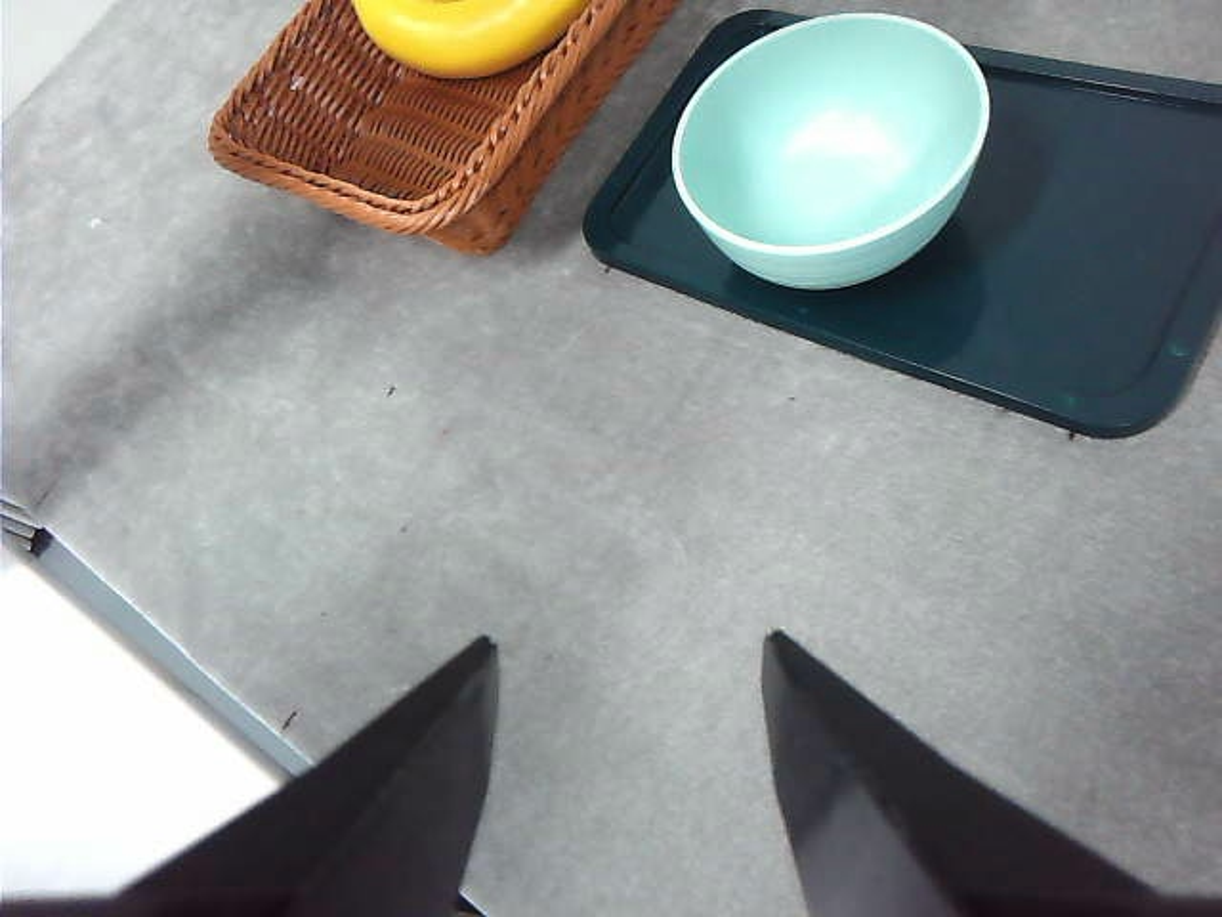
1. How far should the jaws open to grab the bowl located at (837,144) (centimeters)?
11.9 centimeters
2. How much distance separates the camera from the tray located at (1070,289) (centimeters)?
33.5 centimeters
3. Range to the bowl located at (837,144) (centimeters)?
38.4 centimeters
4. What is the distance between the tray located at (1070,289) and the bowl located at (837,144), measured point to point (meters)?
0.118 meters
